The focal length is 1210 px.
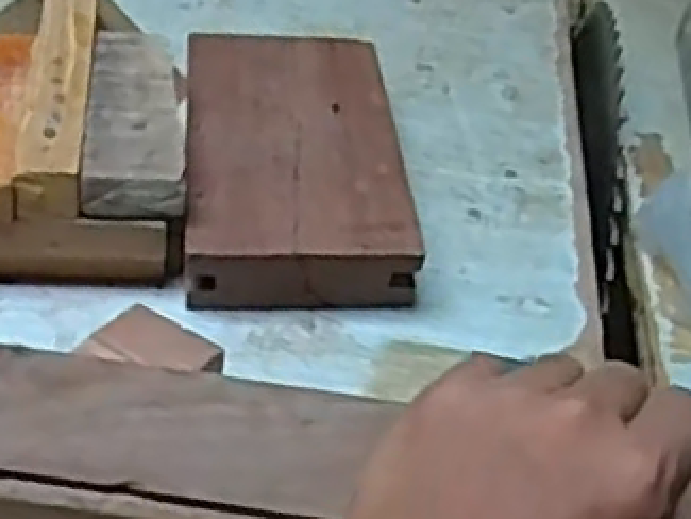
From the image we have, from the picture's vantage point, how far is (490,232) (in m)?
0.54

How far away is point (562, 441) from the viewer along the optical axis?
1.024 ft

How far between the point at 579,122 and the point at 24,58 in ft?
0.91

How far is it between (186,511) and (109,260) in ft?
0.51

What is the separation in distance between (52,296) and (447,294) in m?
0.16

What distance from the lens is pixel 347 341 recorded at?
47.3cm

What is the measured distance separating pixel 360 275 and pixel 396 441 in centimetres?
14.3

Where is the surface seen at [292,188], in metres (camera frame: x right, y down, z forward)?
(-0.022, -0.029, 0.490)

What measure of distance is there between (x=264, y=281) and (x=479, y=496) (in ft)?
0.57

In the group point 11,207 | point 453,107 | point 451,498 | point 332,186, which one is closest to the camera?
point 451,498

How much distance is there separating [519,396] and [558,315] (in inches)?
7.07

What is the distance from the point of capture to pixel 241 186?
0.49m

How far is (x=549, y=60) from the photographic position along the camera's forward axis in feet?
2.15

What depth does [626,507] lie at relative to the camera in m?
0.31

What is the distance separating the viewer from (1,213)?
0.45 meters

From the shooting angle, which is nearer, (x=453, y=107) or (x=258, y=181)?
(x=258, y=181)

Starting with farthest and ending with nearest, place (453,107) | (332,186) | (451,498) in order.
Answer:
1. (453,107)
2. (332,186)
3. (451,498)

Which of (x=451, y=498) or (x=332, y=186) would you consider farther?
(x=332, y=186)

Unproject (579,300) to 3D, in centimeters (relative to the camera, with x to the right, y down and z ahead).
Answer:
(9.7, 1.7, 50.7)

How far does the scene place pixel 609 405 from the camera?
0.32 meters

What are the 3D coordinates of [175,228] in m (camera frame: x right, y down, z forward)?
(-0.066, -0.012, 0.464)

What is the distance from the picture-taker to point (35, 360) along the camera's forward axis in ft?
1.13

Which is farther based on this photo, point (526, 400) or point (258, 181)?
point (258, 181)
